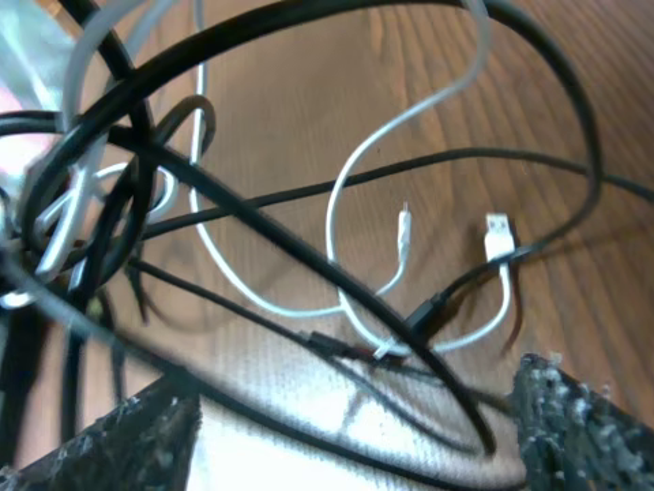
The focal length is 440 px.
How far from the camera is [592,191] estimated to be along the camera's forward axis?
0.712 feet

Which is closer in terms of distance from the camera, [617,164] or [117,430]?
[117,430]

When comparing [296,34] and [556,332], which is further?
[296,34]

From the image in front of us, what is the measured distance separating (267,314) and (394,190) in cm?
11.5

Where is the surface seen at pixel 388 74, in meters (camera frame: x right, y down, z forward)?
(0.047, -0.128, 0.329)

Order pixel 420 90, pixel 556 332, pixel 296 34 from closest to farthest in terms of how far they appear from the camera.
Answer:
pixel 556 332 < pixel 420 90 < pixel 296 34

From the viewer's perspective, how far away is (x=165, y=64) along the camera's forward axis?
7.8 cm

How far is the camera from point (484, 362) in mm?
210

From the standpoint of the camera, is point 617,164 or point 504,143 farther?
point 504,143

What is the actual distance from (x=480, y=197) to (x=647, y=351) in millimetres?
110

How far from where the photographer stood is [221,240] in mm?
347

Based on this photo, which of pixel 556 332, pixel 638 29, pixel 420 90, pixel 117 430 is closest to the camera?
pixel 117 430

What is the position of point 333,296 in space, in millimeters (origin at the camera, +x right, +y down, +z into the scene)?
(4, 31, 271)

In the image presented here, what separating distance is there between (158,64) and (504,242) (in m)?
0.195

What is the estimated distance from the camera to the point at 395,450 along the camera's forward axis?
21.4cm

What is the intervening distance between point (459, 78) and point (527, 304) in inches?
6.33

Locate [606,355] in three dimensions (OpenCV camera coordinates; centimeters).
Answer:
(12.1, 4.7, 18.6)

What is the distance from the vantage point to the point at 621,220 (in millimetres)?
204

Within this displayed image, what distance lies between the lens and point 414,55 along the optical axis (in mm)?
324

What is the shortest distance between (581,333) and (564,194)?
73mm

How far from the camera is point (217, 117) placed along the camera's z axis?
42.4cm

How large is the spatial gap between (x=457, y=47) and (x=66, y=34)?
0.778m

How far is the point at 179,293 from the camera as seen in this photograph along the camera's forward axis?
34.6cm
